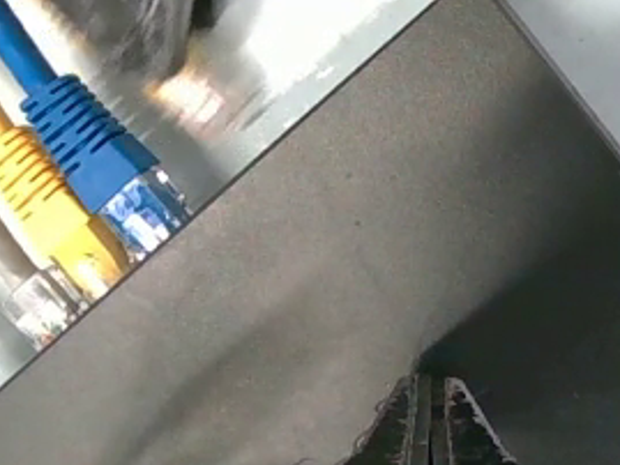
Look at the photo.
1. I need to know which is nearer the camera, the surface at [439, 334] or the surface at [10, 132].
The surface at [439, 334].
2. depth from camera for the blue plug located at [107, 169]
16.5 cm.
3. The surface at [556, 212] is how far from the camera?
13.7 cm.
